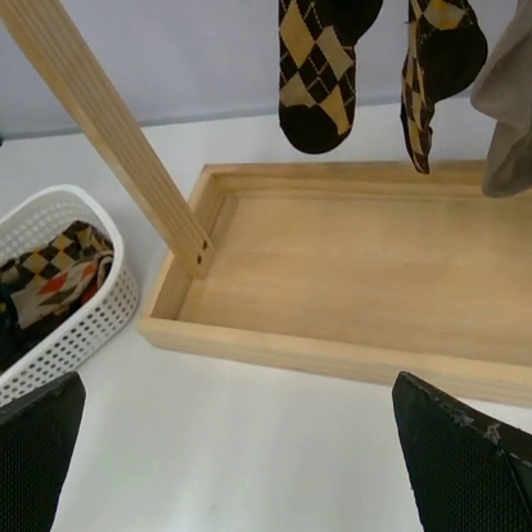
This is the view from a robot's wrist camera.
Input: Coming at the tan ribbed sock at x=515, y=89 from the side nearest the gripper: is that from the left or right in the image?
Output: left
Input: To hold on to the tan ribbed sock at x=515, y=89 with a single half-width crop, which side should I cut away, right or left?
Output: left
